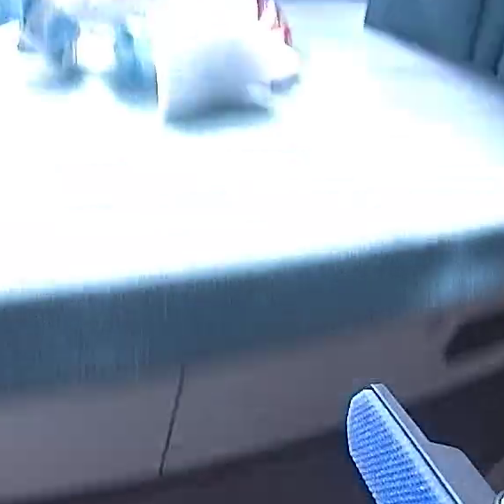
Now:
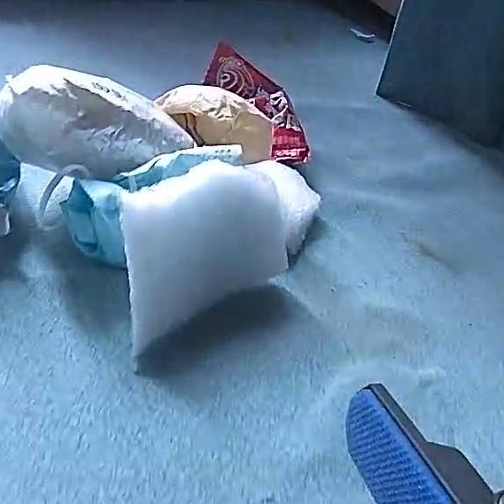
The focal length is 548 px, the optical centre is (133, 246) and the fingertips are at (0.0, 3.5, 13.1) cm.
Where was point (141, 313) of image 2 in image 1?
[167, 89]
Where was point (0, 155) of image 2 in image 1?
[66, 21]
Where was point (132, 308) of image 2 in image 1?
[160, 86]
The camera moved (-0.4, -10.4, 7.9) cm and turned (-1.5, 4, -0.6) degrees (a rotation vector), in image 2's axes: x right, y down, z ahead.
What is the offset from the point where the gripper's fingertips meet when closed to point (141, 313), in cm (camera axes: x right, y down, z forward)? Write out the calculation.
Match in image 1: (167, 89)
Lens distortion: small
Without the rotation = (167, 89) rotated by (1.5, -4, 0.6) degrees = (131, 74)
Shift in y = 74 - 313 = -239 px
Pixels from centre = 74 - 246 = -172 px
Depth = (focal length · move down - pixels from centre · move ahead) / shift = (548 · (-10.4) - (-172) · 7.9) / (-239) = (-5699.2 - (-1358.8)) / (-239) = -4340.4 / (-239) = 18.2 cm
Right of the camera = (x - centre x) · depth / focal length = (141 - 133) · 18.2 / 548 = 0.3 cm
Down from the camera = (y - centre y) · depth / focal length = (313 - 246) · 18.2 / 548 = 2.2 cm
Offset = (right, down, depth) - fingertips = (0.3, 2.2, 18.2) - (0.0, 3.5, 13.1) = (0.3, -1.3, 5.1) cm
If I closed now, would that point be between the fingertips? no
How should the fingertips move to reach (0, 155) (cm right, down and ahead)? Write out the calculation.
Match in image 1: (66, 21)
Lens distortion: too large to triangulate
Estimated depth ≈ 20.6 cm
Right of the camera ≈ -5.2 cm
Down from the camera ≈ -3.5 cm
Offset = (right, down, depth) - fingertips = (-5.2, -3.5, 20.6) - (0.0, 3.5, 13.1) = (-5.2, -7.0, 7.5) cm
If I closed now, would that point be between the fingertips? no
